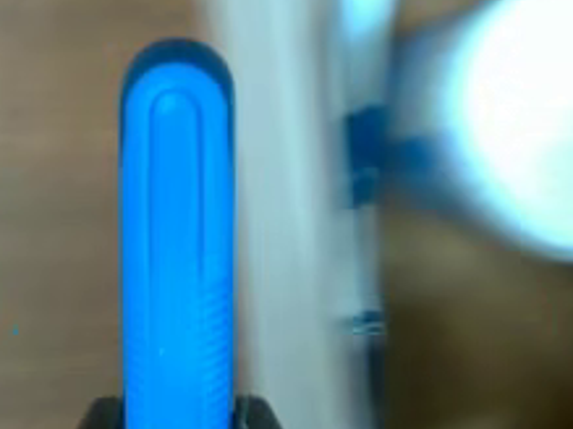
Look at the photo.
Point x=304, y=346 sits 215 millimeters from the camera.
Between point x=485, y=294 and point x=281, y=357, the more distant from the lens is point x=485, y=294.
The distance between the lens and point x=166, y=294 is 80 millimeters.
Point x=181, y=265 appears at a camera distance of 79 millimeters.
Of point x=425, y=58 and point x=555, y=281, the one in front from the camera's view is point x=425, y=58.
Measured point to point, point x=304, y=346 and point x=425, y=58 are 89 millimeters apart.
